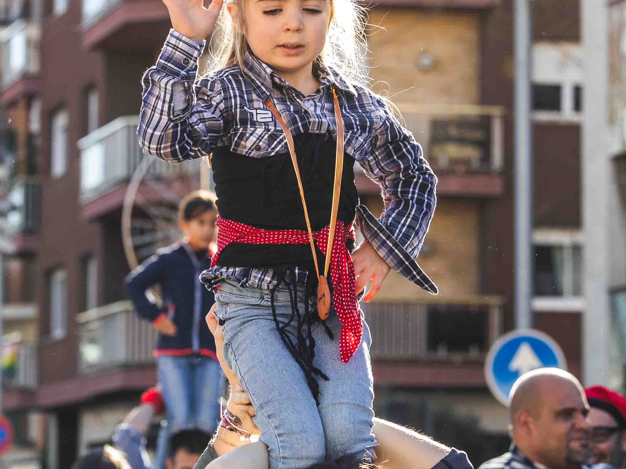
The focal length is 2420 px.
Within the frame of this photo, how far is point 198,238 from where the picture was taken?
11.2m

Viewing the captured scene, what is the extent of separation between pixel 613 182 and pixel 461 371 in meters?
12.4

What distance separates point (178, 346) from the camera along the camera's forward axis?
468 inches

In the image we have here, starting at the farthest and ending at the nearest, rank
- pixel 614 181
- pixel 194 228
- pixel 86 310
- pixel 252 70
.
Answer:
pixel 86 310 > pixel 614 181 > pixel 194 228 > pixel 252 70

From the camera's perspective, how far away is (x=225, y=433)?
5.49m

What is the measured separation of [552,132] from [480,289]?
2.97 metres

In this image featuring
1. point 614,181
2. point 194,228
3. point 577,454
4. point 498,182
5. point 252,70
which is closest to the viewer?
point 252,70

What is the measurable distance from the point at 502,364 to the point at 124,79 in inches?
1048

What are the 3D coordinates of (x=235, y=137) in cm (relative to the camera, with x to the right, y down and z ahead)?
(-17, -22, 542)

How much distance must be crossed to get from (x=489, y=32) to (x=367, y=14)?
3526cm

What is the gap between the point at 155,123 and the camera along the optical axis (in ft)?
17.7

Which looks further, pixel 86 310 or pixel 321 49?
pixel 86 310

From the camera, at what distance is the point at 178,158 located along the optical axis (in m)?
5.42

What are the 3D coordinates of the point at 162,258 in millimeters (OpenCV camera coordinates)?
(-729, 119, 11720)

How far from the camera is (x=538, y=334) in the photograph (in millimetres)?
22155

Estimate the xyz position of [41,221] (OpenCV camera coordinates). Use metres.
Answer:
(-5.81, -0.27, 51.54)

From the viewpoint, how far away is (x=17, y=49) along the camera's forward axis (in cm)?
5283

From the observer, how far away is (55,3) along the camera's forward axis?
51011mm

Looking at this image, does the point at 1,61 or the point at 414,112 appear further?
the point at 1,61

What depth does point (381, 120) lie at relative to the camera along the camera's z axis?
565 centimetres

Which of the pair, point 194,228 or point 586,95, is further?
point 586,95

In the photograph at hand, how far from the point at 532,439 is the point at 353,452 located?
9.09 ft

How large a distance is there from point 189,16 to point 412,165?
2.28 ft
